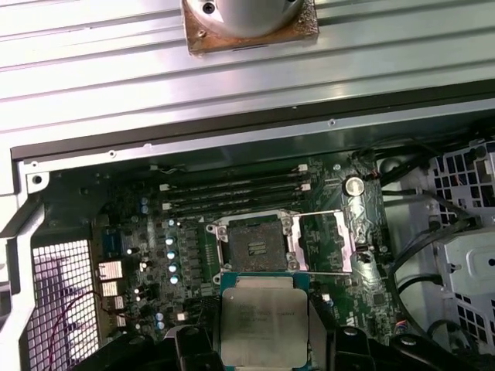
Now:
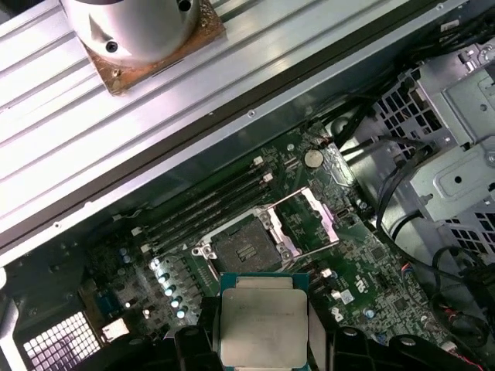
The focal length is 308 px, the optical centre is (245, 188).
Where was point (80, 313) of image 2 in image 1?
[85, 241]
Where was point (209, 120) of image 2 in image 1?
[291, 113]
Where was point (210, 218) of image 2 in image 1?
[236, 203]
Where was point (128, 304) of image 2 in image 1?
[129, 251]
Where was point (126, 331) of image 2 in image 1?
[120, 275]
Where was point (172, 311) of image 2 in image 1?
[167, 274]
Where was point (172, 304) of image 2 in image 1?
[170, 267]
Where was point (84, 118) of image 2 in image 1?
[155, 64]
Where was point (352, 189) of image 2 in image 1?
[378, 230]
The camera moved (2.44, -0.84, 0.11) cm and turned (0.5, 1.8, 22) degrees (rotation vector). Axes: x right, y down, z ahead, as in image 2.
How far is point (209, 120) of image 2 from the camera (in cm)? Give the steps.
Same point in image 1: (291, 113)
Lens distortion: small
Corrected for the turn = (291, 113) rotated by (-0.5, -1.8, -22) degrees = (251, 106)
Parallax in x = 251 - 209 = 42 px
Pixels from centre = 251 - 245 = 6 px
Depth = (focal length * move right - pixels from centre * move ahead) / parallax = (308 * 2.44 - 6 * 0.11) / 42 = (751.52 - 0.66) / 42 = 750.86 / 42 = 17.9 cm
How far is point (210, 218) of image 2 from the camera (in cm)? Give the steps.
Same point in image 1: (236, 203)
Lens distortion: small
Corrected for the turn = (236, 203) rotated by (-0.5, -1.8, -22) degrees = (233, 210)
Parallax in x = 233 - 210 = 23 px
Pixels from centre = 233 - 245 = -12 px
Depth = (focal length * move right - pixels from centre * move ahead) / parallax = (308 * 2.44 - (-12) * 0.11) / 23 = (751.52 - (-1.32)) / 23 = 752.84 / 23 = 32.7 cm
